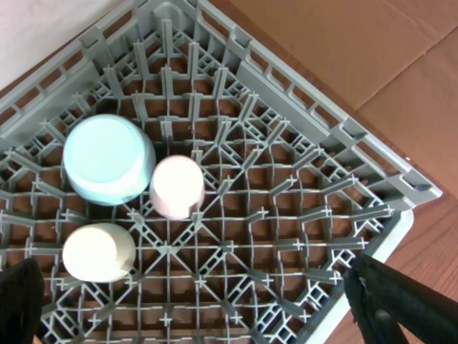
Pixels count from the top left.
How much jaw opening does the light-blue bowl require?
Just about 10.6 cm.
The light-blue bowl or the grey rack: which one is farther away from the camera?
The more distant is the grey rack.
How distant is the grey rack near [306, 143] from the light-blue bowl near [109, 159]?
Approximately 28.6 cm.
